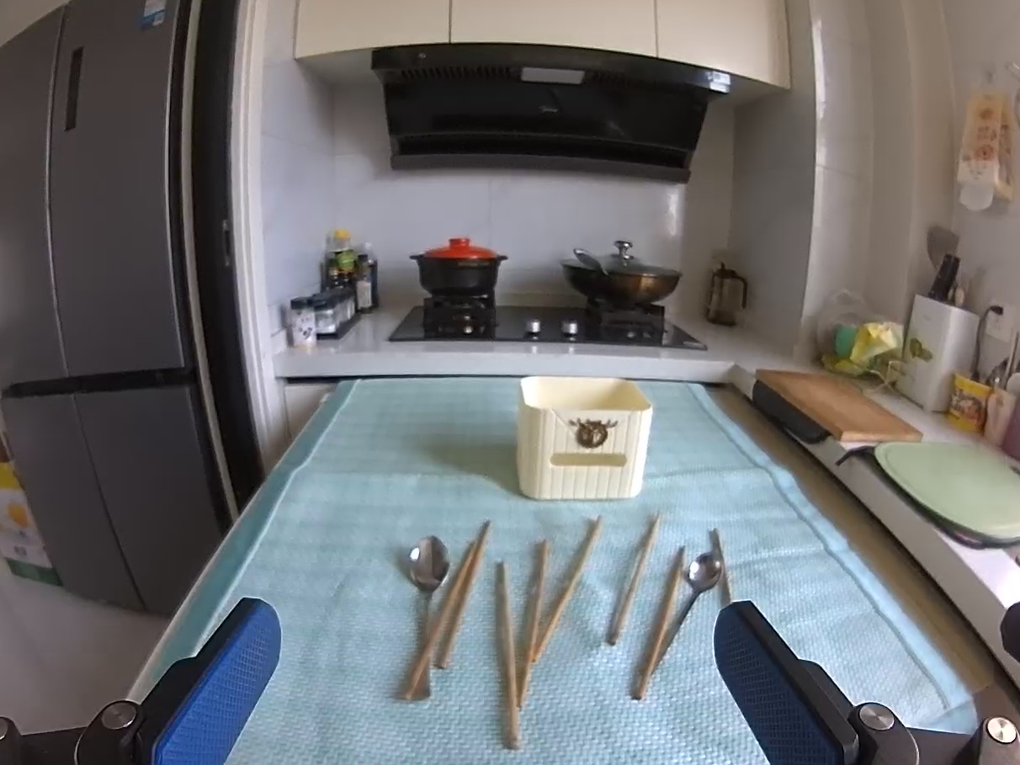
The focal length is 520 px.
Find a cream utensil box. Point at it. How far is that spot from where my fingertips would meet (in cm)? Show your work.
Where the fingertips would meet: pixel (493, 591), depth ≈ 13.1 cm
Cream utensil box: pixel (580, 428), depth ≈ 62.3 cm
Forward = object depth − fingertip depth = 62.3 − 13.1 = 49.2 cm
Right of the fingertips ≈ 10.4 cm
Down from the fingertips ≈ -6.8 cm
Distance = √(forward² + right² + down²) = √(49.2² + 10.4² + (-6.8)²) = 50.7 cm
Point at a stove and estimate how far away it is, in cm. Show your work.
Pixel: (444, 318)
Edges: (405, 317), (672, 324)
Span in pixels = √((672 − 405)² + (324 − 317)²) = 267 px
Real span ≈ 71.4 cm
Distance = focal length × real span ÷ span in pixels = 520 × 71.4 ÷ 267 = 139.1 cm
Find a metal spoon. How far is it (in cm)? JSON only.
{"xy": [430, 565], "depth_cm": 52.4}
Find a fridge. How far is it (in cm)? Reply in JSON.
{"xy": [79, 223], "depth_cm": 84.4}
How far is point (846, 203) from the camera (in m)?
0.972
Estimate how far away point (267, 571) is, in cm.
52.4
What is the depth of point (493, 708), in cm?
37.9
